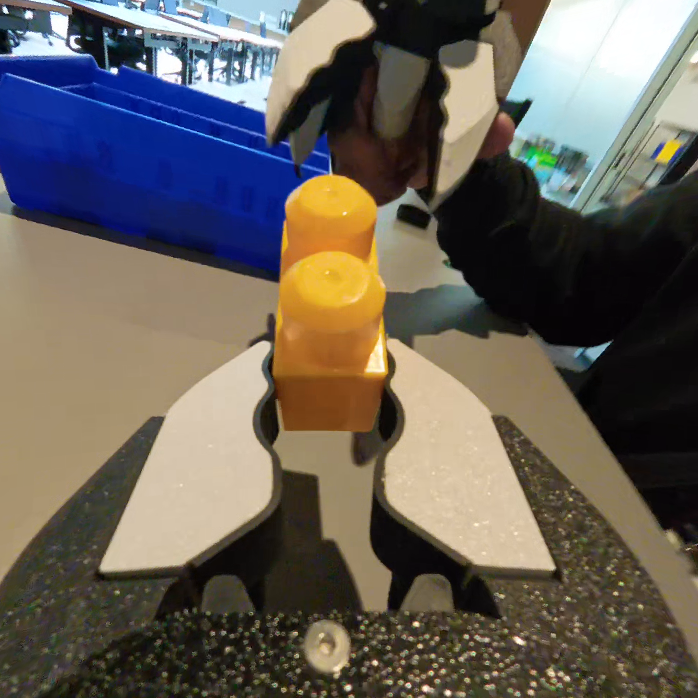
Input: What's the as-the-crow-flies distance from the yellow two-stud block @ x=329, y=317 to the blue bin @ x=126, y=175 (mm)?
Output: 334 millimeters
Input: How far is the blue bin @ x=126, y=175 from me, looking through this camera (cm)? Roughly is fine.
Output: 34 centimeters
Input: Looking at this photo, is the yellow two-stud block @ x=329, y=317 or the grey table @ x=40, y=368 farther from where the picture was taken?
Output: The grey table
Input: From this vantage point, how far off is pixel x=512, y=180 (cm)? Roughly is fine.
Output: 36 centimeters
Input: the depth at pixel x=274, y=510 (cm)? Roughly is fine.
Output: 7 centimeters
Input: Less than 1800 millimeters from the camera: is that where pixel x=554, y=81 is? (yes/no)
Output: No
